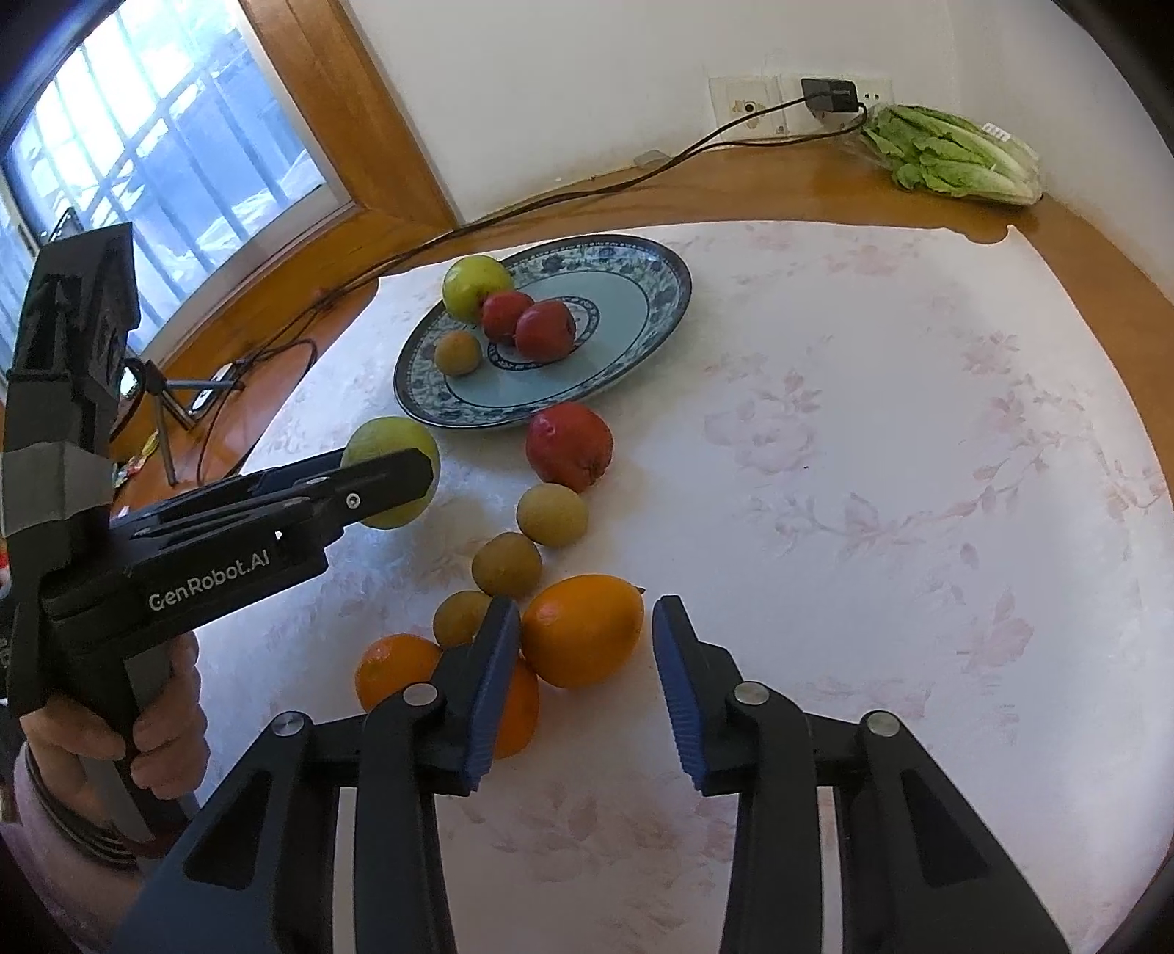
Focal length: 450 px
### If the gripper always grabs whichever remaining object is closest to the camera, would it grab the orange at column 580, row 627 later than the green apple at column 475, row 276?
no

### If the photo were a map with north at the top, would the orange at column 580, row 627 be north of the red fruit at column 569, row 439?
no

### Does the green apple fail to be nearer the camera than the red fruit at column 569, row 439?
yes

